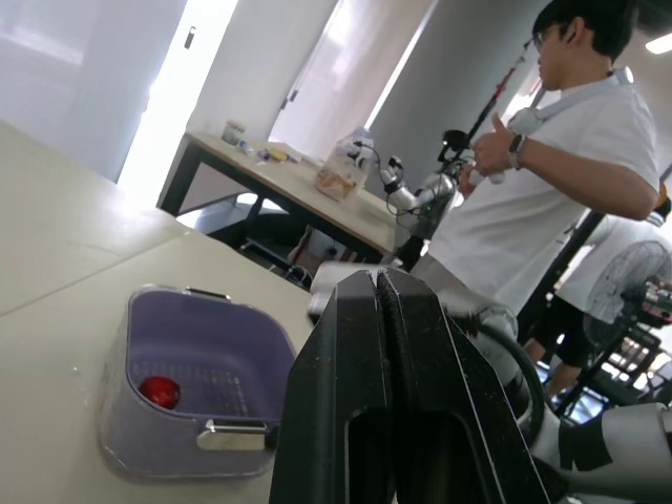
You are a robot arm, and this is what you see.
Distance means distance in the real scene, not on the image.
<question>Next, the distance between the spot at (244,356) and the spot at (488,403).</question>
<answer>0.384 m</answer>
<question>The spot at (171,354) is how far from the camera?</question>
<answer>0.383 m</answer>
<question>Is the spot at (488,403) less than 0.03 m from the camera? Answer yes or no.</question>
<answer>no</answer>
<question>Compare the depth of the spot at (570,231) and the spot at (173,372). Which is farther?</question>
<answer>the spot at (570,231)</answer>
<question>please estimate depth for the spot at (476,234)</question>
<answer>1.026 m</answer>
